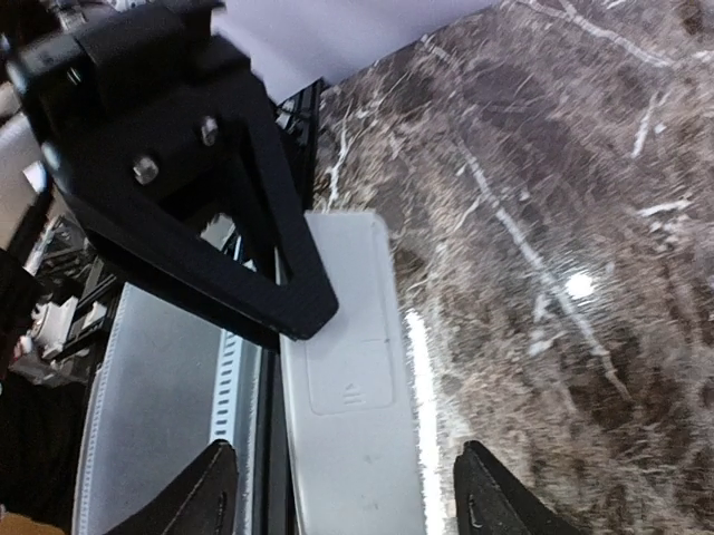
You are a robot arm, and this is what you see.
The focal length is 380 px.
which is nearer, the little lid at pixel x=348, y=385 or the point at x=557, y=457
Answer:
the little lid at pixel x=348, y=385
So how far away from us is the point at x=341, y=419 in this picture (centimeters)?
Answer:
around 10.0 centimeters
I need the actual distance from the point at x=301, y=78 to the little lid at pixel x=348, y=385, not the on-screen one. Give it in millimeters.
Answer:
around 645 millimeters
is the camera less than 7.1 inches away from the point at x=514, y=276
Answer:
no
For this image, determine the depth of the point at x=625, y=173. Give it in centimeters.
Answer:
around 23.5 centimeters
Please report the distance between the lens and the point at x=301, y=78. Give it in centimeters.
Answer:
around 62.4 centimeters
